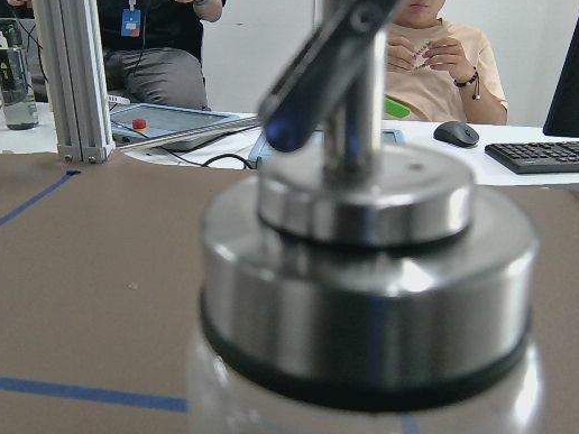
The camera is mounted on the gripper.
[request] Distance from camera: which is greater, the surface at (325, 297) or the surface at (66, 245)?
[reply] surface at (66, 245)
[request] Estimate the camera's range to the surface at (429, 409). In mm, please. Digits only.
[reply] 195
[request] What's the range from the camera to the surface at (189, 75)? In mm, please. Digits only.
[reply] 1527
